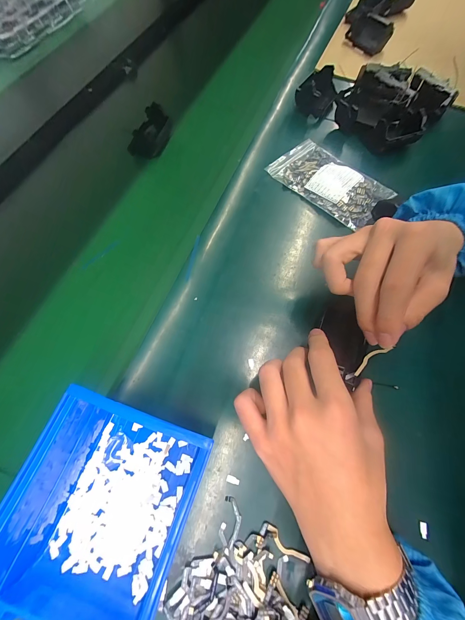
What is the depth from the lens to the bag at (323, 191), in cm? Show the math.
Edge pixels: (277, 158), (371, 222)
Actual size across the line of sight ~ 15.6 cm
Size in pixels = sqrt((371 - 277)**2 + (222 - 158)**2) = 114 px
Focal length ~ 250 px
Depth = focal length * actual size / size in pixels = 250 * 15.6 / 114 = 34.2 cm
